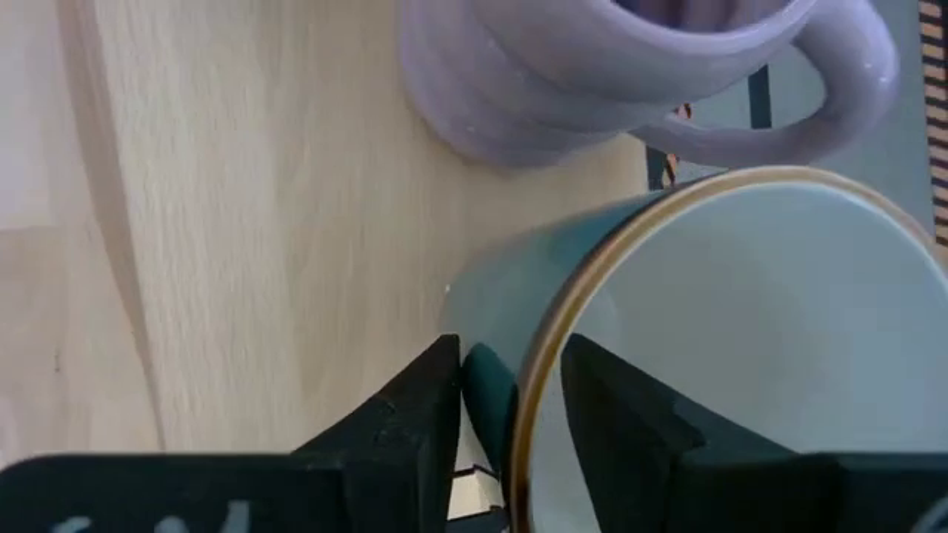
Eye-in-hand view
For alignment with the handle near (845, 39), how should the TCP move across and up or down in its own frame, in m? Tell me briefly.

Shift 0.067 m right and 0.066 m up.

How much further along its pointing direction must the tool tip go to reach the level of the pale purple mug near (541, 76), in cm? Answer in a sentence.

The axial distance from the jaws to the pale purple mug near (541, 76) is 1.1 cm.

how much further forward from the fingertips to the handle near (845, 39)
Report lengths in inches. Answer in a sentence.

The forward distance from the fingertips along the approach axis to the handle near (845, 39) is 0.5 in.

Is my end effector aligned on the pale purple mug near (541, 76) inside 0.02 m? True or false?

False.

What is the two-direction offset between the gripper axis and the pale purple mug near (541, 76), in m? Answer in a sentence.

It's 0.004 m right and 0.058 m up in the gripper's frame.

